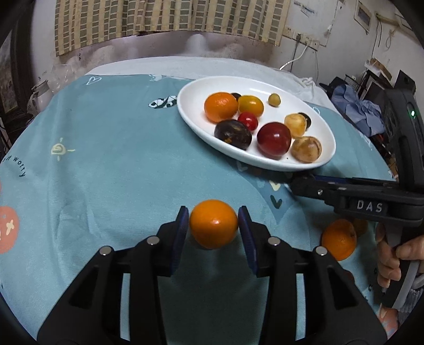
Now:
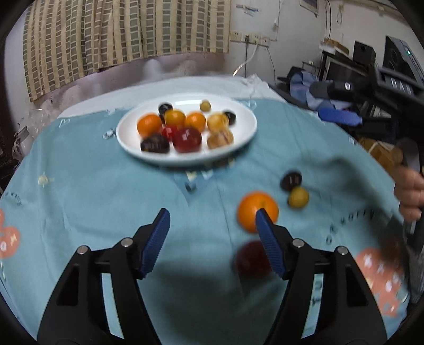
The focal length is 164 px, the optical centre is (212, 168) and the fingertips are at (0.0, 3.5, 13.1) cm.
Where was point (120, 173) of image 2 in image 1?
[182, 160]
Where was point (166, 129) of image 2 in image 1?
[244, 117]
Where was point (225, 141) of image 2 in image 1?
[317, 151]
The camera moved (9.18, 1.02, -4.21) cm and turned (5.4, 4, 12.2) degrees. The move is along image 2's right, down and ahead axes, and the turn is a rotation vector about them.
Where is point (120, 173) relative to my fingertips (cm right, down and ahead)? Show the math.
Same point in image 1: (182, 160)
Lens distortion: too large to triangulate
Depth ≈ 21.7 cm
Right of the camera ≈ -13.7 cm
Down from the camera ≈ 0.7 cm
From the fingertips = (right, down, depth) − fingertips = (-13.7, 0.7, 21.7) − (0.0, 3.5, 13.1) = (-13.7, -2.8, 8.6) cm
Between the fingers? no
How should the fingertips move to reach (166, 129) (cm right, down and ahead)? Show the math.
Same point in image 1: (244, 117)
Lens distortion: too large to triangulate
Depth ≈ 25.4 cm
Right of the camera ≈ -7.5 cm
Down from the camera ≈ -6.4 cm
From the fingertips = (right, down, depth) − fingertips = (-7.5, -6.4, 25.4) − (0.0, 3.5, 13.1) = (-7.5, -9.9, 12.3) cm
Between the fingers? no
